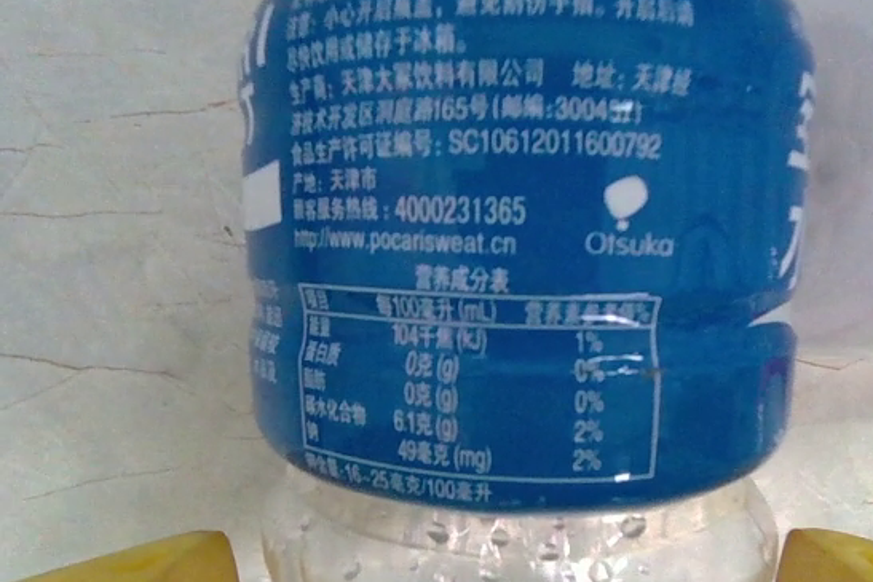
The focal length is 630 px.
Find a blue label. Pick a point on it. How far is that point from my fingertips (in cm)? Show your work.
Where the fingertips would meet: pixel (506, 565), depth ≈ 9.3 cm
Blue label: pixel (527, 155), depth ≈ 4.6 cm
Forward = object depth − fingertip depth = 4.6 − 9.3 = -4.7 cm
Right of the fingertips ≈ 0.1 cm
Down from the fingertips ≈ -4.8 cm
Total distance = √(forward² + right² + down²) = √((-4.7)² + 0.1² + (-4.8)²) = 6.7 cm
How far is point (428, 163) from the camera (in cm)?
4.7
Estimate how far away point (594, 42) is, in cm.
4.5
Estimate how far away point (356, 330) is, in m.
0.051
